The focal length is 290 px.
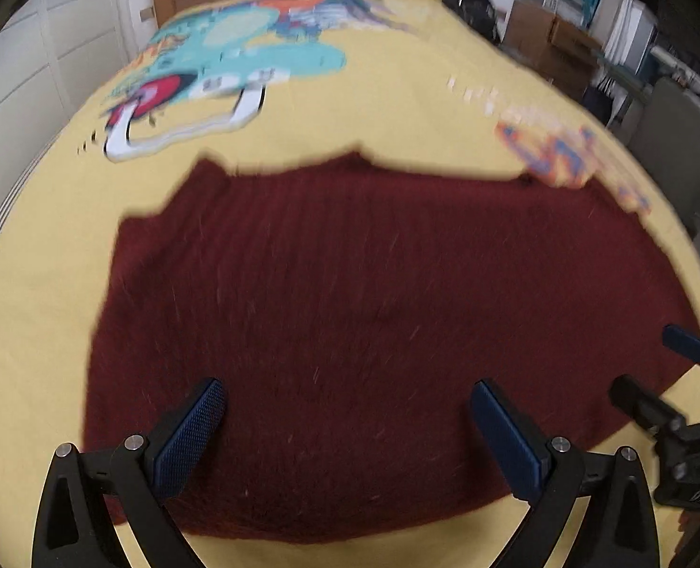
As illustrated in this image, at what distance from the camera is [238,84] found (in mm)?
342

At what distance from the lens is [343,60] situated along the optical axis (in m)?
0.413

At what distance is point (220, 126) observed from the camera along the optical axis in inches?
10.82

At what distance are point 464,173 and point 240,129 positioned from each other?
0.235 meters

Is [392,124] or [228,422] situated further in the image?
[392,124]

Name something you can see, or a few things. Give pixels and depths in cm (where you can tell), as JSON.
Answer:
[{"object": "dark red knitted garment", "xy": [343, 284]}, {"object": "yellow bedspread", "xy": [391, 113], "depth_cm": 29.7}]

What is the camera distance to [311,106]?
297mm

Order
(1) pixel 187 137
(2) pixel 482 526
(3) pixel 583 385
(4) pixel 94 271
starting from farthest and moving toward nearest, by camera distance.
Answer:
1. (1) pixel 187 137
2. (4) pixel 94 271
3. (3) pixel 583 385
4. (2) pixel 482 526

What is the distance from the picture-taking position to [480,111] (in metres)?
0.335

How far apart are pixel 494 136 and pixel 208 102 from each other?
378mm

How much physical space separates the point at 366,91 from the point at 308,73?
113 mm

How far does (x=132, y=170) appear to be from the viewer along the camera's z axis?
0.241m

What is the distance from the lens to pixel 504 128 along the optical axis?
314 mm

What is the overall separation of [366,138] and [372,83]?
6.69 inches

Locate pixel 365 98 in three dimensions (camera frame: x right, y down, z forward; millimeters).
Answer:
(20, -233, 316)

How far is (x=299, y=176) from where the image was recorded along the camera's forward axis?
198mm

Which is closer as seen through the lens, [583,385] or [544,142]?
[583,385]

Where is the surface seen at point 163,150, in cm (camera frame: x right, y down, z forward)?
(-20.9, -15.4, 25.7)
